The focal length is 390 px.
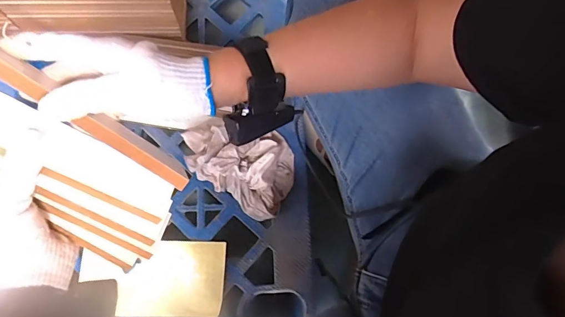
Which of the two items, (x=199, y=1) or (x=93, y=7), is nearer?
(x=93, y=7)

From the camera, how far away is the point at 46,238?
311 millimetres

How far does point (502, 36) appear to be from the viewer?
295 millimetres

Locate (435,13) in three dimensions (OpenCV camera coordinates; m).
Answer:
(0.138, -0.130, 0.349)

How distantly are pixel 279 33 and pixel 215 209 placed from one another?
43.7 cm

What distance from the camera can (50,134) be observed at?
0.313m

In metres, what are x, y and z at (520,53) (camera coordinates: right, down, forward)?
(0.178, -0.079, 0.291)

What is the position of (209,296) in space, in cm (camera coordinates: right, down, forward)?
(-12.3, 23.2, 66.1)

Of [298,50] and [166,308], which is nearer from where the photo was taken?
[298,50]

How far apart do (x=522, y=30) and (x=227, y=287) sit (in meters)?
0.572

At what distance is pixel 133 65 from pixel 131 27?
18.71 inches

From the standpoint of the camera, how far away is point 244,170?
0.684m

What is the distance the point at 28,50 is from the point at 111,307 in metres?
0.220

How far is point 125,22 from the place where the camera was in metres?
0.705

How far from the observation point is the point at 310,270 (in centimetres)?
69.4

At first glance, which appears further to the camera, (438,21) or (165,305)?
(165,305)

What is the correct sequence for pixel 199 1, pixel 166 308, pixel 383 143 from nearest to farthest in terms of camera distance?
pixel 383 143 → pixel 166 308 → pixel 199 1

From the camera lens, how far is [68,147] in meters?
0.325

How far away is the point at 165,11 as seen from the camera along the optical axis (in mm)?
675

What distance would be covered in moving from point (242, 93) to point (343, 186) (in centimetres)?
23.7

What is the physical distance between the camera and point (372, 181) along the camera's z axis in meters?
0.488

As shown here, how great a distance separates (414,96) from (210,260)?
445 mm

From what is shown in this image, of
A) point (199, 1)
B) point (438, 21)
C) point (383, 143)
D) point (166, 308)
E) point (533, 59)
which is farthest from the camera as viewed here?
point (199, 1)
